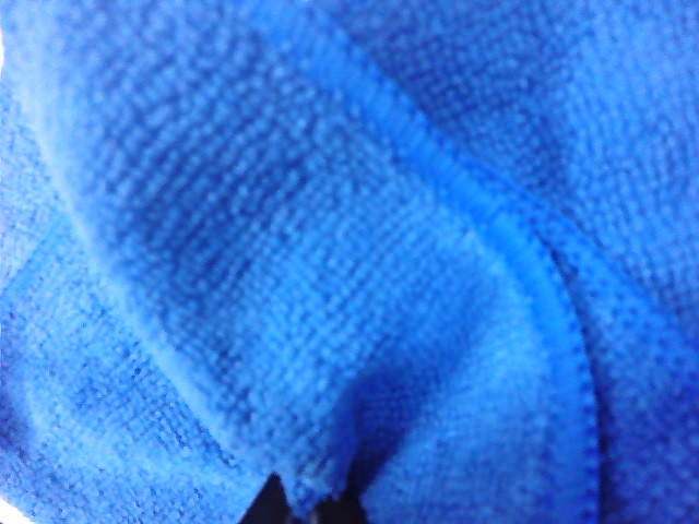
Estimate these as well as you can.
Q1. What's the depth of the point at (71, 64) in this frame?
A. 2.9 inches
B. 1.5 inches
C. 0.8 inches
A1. A.

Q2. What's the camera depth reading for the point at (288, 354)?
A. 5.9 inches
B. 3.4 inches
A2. B.

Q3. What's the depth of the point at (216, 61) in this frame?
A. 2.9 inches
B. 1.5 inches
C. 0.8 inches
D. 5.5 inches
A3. A.

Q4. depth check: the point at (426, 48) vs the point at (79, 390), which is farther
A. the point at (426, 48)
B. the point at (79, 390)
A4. B.

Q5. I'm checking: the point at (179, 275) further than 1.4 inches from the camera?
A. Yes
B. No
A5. A.

